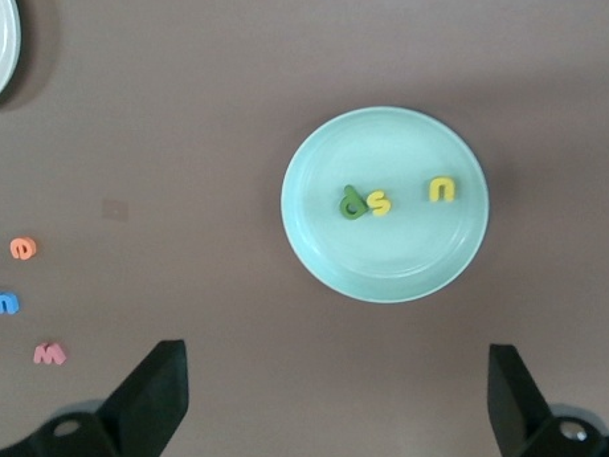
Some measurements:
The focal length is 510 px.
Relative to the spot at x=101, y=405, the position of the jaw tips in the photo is higher.
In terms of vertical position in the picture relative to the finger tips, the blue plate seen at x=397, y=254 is further up.
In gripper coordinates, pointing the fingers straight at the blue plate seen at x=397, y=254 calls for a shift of 0.04 m to the right and 0.07 m down.
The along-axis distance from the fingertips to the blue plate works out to 0.36 m.
